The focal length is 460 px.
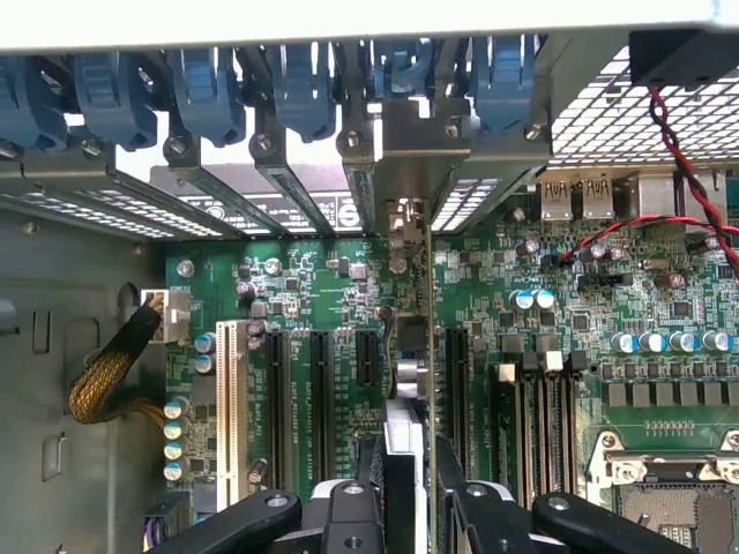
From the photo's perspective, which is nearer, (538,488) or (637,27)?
(637,27)

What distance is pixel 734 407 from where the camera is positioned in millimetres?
203

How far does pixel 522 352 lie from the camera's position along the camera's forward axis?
205mm

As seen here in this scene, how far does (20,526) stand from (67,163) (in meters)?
0.12

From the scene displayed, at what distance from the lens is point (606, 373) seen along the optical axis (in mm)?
206

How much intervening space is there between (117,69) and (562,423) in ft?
0.68

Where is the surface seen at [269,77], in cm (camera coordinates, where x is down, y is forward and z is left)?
(-4.4, 9.6, 2.1)

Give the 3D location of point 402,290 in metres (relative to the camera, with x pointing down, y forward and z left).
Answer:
(0.004, 0.212, -0.016)

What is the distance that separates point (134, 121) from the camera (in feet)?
0.31

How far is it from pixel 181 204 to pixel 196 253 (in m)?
0.07

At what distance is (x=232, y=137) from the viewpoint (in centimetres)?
9.9

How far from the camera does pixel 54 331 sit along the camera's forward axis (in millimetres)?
154

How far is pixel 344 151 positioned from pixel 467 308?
126 mm

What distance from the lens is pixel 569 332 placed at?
208 mm

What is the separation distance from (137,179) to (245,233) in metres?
0.09

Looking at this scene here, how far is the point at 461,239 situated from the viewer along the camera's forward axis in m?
0.21

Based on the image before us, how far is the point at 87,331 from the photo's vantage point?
0.17 m

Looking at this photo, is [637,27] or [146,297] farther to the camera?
[146,297]

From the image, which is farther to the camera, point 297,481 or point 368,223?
point 297,481

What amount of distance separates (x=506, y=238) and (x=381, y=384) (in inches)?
3.52

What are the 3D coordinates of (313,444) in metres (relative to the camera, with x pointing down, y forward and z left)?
(0.075, 0.209, 0.025)

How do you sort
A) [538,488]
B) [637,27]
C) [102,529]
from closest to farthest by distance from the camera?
[637,27], [102,529], [538,488]

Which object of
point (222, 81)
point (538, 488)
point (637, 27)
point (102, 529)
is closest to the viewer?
point (637, 27)
